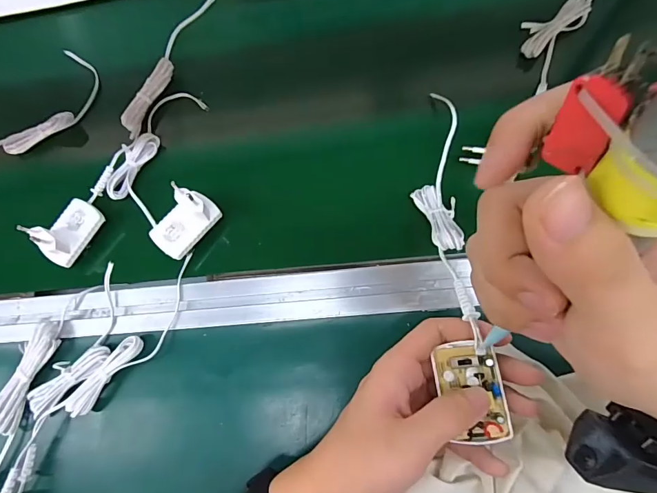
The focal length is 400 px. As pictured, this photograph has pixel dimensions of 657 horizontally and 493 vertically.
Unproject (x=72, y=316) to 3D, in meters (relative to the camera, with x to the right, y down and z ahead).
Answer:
(-0.240, 0.065, 0.357)

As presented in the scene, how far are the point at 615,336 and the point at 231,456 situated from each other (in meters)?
0.29

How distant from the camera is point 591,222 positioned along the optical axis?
0.11 m

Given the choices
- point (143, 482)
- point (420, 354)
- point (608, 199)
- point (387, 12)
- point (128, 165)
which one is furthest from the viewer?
point (387, 12)

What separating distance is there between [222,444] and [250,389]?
0.05 metres

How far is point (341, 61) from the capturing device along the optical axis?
614 mm

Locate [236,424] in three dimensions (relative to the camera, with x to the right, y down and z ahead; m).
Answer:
(-0.077, 0.147, 0.325)

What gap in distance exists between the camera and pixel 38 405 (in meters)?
0.32

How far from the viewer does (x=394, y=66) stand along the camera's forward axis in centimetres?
62.1

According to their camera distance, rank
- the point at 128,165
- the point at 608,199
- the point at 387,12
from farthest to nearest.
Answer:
1. the point at 387,12
2. the point at 128,165
3. the point at 608,199

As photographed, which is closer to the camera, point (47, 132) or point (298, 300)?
point (298, 300)

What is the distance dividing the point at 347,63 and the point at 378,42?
0.05m

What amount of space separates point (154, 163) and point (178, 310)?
161 millimetres

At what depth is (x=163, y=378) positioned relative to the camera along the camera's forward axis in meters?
0.33

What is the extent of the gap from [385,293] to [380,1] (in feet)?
1.37

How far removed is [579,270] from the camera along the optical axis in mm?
116

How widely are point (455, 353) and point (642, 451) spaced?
0.318 feet

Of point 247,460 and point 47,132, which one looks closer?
point 247,460

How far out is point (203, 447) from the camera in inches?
12.62

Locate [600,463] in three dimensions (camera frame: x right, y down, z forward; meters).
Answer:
(0.131, 0.105, 0.202)

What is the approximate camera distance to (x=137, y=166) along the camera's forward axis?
0.39 meters

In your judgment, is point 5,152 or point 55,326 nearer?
point 55,326

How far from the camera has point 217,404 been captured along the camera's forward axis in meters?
0.33
